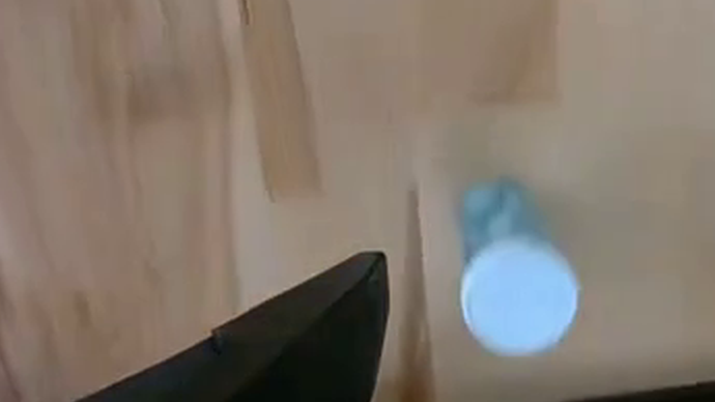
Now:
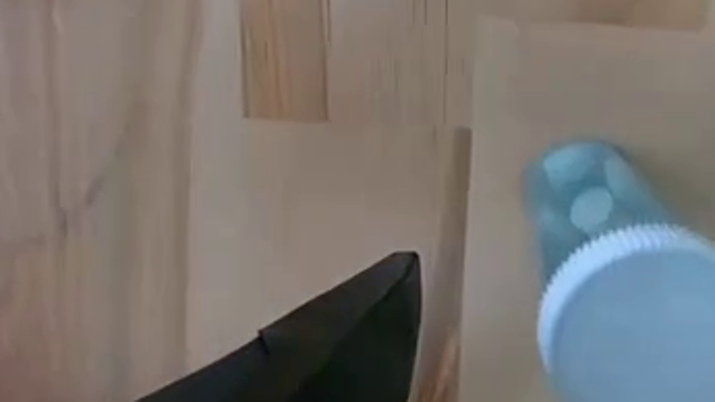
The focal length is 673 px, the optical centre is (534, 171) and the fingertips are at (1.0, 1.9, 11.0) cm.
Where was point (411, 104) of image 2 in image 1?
[375, 177]
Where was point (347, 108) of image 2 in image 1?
[334, 186]
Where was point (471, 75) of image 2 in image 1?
[411, 152]
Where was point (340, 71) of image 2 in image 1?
[326, 162]
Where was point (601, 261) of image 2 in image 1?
[485, 262]
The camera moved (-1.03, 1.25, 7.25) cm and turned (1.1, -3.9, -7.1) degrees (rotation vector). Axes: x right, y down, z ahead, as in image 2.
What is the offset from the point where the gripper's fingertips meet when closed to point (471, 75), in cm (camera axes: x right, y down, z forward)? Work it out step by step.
Same point in image 1: (411, 152)
Lens distortion: small
Without the rotation = (411, 152) rotated by (-1.1, 3.9, 7.1) degrees = (460, 153)
Shift in y = 153 − 75 = 78 px
Pixels from centre = 153 − 171 = -18 px
Depth = (focal length × move down − pixels from centre × move ahead) ÷ shift = (673 × 1.25 − (-18) × 7.25) ÷ 78 = (841.25 − (-130.5)) ÷ 78 = 971.75 ÷ 78 = 12.5 cm
Right of the camera = (x − centre x) × depth ÷ focal length = (471 − 534) × 12.5 ÷ 673 = -1.2 cm
Down from the camera = (y − centre y) × depth ÷ focal length = (75 − 171) × 12.5 ÷ 673 = -1.8 cm
From the fingertips = (right, down, depth) − fingertips = (-1.2, -1.8, 12.5) − (1.0, 1.9, 11.0) = (-2.2, -3.7, 1.5) cm
Is that point where the fingertips would close? no
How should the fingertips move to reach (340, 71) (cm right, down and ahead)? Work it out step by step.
Same point in image 1: (326, 162)
Lens distortion: small
Without the rotation = (326, 162) rotated by (-1.1, 3.9, 7.1) degrees = (377, 153)
Shift in y = 153 − 71 = 82 px
Pixels from centre = 153 − 171 = -18 px
Depth = (focal length × move down − pixels from centre × move ahead) ÷ shift = (673 × 1.25 − (-18) × 7.25) ÷ 82 = (841.25 − (-130.5)) ÷ 82 = 971.75 ÷ 82 = 11.9 cm
Right of the camera = (x − centre x) × depth ÷ focal length = (340 − 534) × 11.9 ÷ 673 = -3.4 cm
Down from the camera = (y − centre y) × depth ÷ focal length = (71 − 171) × 11.9 ÷ 673 = -1.8 cm
From the fingertips = (right, down, depth) − fingertips = (-3.4, -1.8, 11.9) − (1.0, 1.9, 11.0) = (-4.4, -3.7, 0.9) cm
Is that point where the fingertips would close? no
